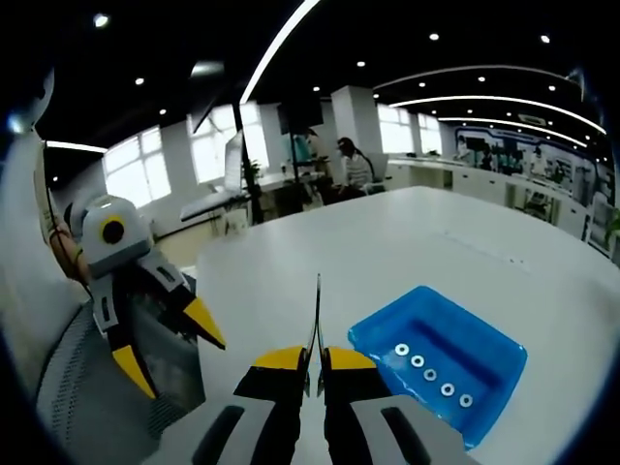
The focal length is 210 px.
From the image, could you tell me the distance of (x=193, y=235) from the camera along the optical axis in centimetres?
329.4

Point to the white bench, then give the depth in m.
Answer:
(387, 241), 0.466 m

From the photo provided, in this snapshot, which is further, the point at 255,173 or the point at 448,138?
the point at 448,138

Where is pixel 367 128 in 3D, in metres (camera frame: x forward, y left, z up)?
(3.590, -1.133, 2.486)

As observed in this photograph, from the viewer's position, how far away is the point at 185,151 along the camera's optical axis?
324.7 cm

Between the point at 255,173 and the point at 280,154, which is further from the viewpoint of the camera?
the point at 280,154

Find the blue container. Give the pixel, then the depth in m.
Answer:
[466,332], 0.166 m

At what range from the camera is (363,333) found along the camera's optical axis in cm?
19.0

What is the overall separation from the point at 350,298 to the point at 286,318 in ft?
0.334

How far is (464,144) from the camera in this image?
383.8 centimetres

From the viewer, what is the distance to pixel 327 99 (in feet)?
13.033

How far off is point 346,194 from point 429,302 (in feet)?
6.965

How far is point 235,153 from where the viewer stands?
70.6 centimetres

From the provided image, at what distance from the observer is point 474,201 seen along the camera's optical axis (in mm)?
717

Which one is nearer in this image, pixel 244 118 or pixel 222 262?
pixel 222 262

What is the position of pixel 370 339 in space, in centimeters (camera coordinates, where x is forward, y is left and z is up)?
(20.3, -6.3, -10.0)

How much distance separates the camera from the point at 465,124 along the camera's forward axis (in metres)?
4.549

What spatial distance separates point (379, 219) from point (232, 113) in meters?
4.373

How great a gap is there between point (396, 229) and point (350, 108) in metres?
3.947
